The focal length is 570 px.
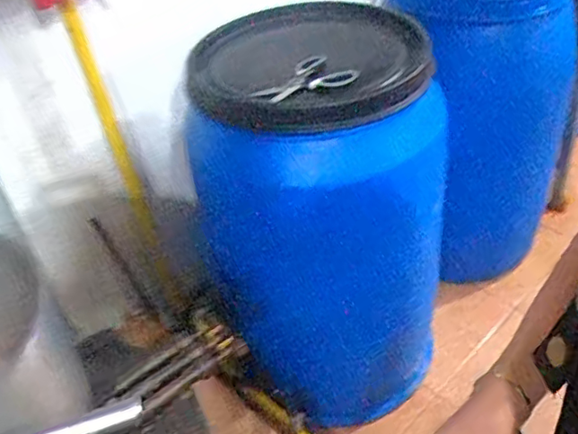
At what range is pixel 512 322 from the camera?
1670mm

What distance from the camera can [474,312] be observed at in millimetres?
1660

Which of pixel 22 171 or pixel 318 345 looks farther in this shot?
pixel 318 345

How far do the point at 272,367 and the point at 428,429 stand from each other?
47.0cm

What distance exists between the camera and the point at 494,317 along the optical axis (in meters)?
1.664

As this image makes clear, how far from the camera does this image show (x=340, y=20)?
1.208 m

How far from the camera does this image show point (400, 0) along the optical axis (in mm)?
1281

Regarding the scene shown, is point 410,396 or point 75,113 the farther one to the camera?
point 410,396

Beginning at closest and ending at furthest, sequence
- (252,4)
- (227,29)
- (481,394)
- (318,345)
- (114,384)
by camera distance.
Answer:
(481,394), (114,384), (227,29), (318,345), (252,4)

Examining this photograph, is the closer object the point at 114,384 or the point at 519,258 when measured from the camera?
the point at 114,384

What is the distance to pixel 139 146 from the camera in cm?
127.0

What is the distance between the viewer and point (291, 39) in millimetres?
1131

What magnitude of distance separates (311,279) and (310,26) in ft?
1.818

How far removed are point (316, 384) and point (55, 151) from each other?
793mm

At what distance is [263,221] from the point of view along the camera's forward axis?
3.789 feet

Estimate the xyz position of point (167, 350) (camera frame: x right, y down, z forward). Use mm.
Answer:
(-200, 220, 969)

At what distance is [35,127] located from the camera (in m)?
1.206

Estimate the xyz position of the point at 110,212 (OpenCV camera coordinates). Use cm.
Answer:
(-40.9, -1.1, 134.6)

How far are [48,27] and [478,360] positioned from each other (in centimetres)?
134.2

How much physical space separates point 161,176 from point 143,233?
5.99 inches

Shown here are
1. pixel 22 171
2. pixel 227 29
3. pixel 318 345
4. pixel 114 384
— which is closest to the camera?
pixel 114 384

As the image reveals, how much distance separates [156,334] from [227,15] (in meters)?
0.923

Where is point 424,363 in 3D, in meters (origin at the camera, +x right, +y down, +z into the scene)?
(0.350, 0.378, 1.480)
